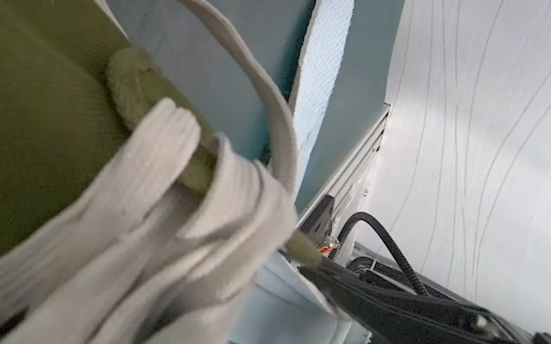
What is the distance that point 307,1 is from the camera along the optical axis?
29.5 centimetres

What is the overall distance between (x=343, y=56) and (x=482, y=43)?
0.262 m

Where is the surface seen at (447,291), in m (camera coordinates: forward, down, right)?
(0.809, 0.174, 0.264)

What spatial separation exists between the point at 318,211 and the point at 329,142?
0.082 metres

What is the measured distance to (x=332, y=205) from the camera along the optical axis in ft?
1.787

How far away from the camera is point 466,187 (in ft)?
2.284

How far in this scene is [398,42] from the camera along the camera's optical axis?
625 mm

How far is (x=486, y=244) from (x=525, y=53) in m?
0.279

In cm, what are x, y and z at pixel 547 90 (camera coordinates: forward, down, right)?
(58.1, -9.6, 30.9)

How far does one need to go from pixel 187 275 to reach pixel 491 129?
627 millimetres

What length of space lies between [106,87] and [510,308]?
793 mm

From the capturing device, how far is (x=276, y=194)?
0.103 m

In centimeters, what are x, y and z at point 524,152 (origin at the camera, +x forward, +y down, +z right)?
(63.1, -3.0, 30.5)

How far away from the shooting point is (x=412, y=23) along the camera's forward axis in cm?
60.3

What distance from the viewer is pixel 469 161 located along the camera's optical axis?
0.673 metres

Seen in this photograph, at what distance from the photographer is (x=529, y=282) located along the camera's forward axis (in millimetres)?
728

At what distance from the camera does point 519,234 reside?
696mm

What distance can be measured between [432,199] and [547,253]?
5.71 inches
